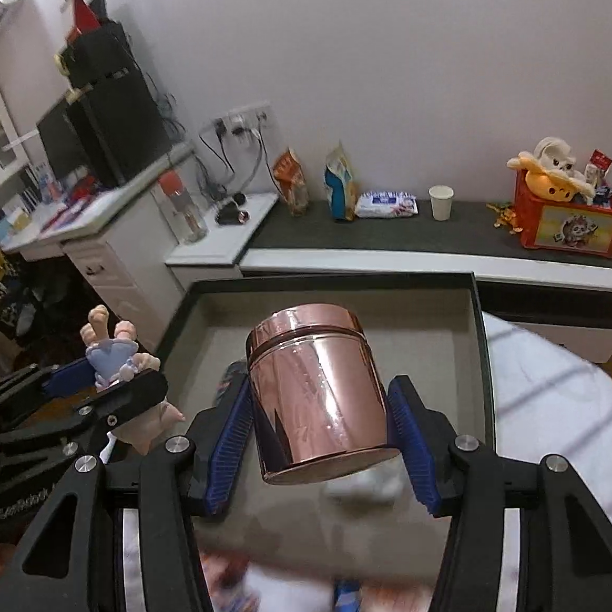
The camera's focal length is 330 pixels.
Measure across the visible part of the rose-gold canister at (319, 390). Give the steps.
Physical span ~ 4.0 cm
Edges: (253, 407), (377, 376)
Span in the image = sqrt((377 - 253)**2 + (407 - 376)**2) = 128 px
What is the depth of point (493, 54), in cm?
59.4
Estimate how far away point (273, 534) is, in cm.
19.1
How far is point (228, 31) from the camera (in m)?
0.73
